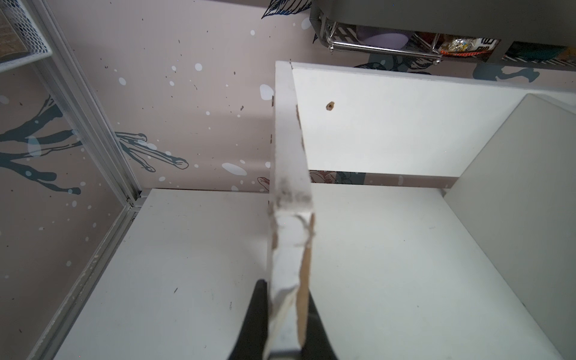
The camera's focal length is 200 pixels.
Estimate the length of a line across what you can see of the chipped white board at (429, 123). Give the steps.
Actual span ≈ 8.7 cm
Edges: (425, 175), (434, 75)
Apparent span = sqrt((434 - 425)^2 + (175 - 75)^2) = 100 px
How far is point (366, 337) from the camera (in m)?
0.13
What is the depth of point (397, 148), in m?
0.17
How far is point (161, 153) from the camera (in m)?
0.48
